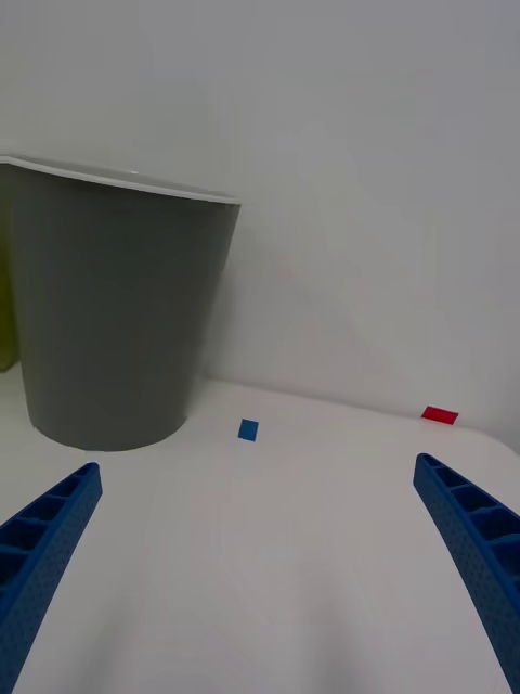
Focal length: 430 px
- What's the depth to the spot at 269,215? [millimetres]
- 477 millimetres.
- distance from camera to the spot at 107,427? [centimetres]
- 37 centimetres.
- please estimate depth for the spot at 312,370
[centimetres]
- 55 centimetres.
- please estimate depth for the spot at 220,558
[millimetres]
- 297 millimetres.
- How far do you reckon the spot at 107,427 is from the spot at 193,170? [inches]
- 11 inches.
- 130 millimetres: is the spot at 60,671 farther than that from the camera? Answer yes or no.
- Yes.
